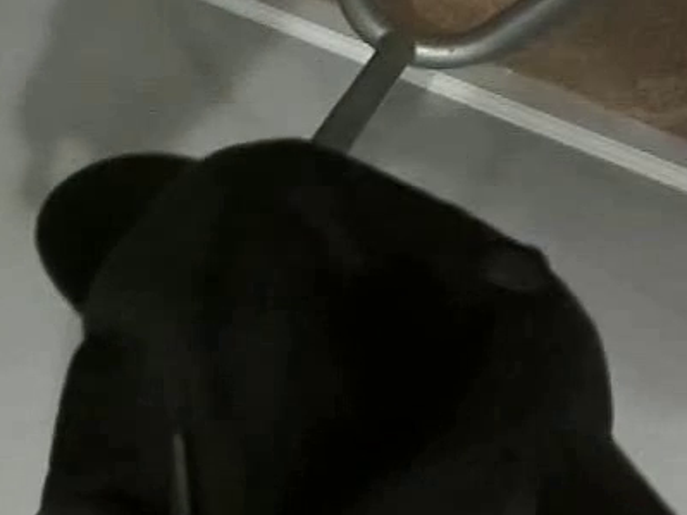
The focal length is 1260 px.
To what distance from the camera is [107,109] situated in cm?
115.9

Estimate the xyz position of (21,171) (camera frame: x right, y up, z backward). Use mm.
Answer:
(-271, 73, -1048)

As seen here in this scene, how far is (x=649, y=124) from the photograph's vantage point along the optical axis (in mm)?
1372

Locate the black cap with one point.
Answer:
[336,309]

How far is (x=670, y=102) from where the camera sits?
1.358m

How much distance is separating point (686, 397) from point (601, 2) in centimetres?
43.7

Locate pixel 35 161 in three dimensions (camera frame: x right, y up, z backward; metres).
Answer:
(-0.263, 0.083, -1.067)

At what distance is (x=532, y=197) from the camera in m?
1.250

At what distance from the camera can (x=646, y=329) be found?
1133mm

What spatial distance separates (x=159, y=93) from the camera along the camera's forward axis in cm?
120.5

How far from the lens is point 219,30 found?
4.360 feet

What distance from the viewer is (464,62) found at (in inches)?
42.31
